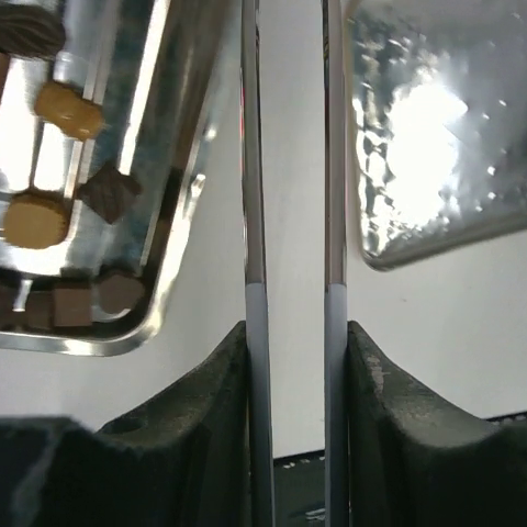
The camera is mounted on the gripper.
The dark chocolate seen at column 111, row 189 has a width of 2.5 cm.
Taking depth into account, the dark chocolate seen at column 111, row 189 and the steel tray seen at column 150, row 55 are 7.4 cm apart.
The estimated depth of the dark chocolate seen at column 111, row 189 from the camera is 25.7 cm.
